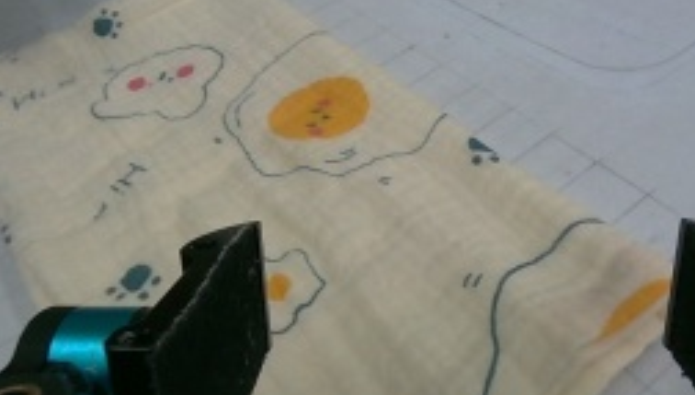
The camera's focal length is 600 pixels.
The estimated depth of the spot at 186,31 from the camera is 28.6 cm.
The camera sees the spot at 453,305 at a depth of 16.1 cm.
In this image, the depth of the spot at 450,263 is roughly 16.9 cm.
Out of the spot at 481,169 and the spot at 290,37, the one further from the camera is the spot at 290,37.
